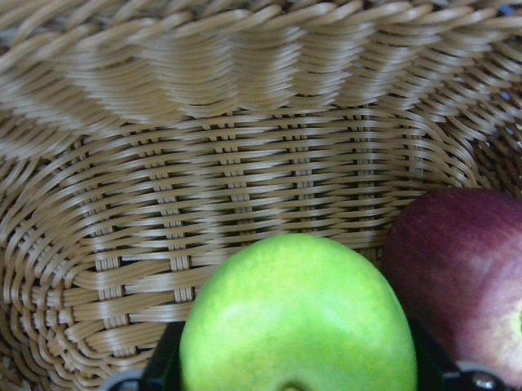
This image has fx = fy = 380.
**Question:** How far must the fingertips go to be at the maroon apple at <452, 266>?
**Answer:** 0.069 m

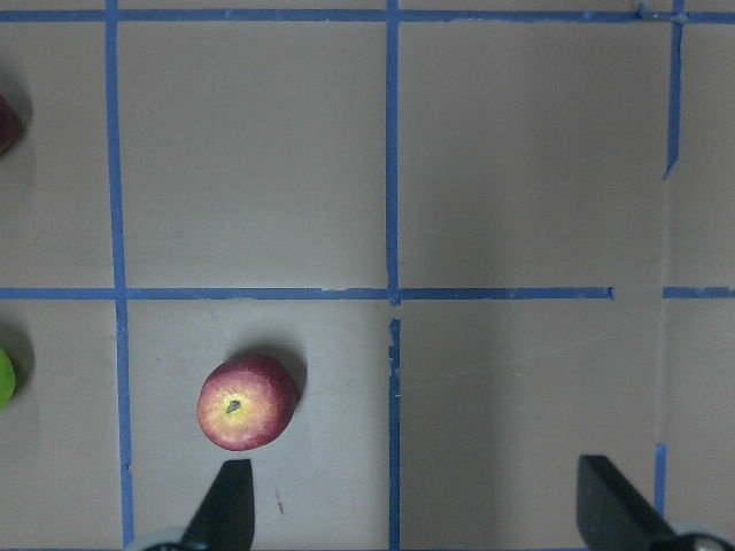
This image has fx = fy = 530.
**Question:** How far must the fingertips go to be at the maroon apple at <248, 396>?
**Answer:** 0.282 m

